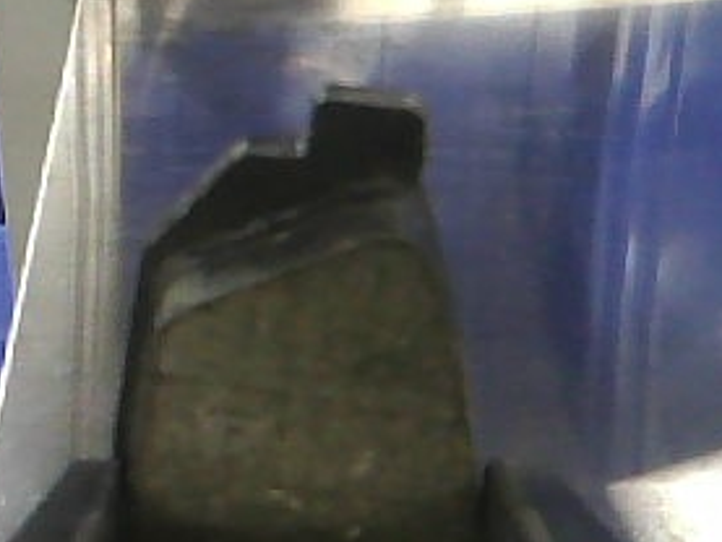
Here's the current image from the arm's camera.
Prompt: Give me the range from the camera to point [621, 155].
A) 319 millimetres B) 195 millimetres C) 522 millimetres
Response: C

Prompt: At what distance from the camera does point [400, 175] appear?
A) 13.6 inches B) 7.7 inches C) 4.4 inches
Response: C

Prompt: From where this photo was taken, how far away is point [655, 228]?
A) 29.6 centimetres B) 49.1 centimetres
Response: B

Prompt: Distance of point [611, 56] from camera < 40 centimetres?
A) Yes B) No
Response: B

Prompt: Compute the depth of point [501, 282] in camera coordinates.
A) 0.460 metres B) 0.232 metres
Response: A

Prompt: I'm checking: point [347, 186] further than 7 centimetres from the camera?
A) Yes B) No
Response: A

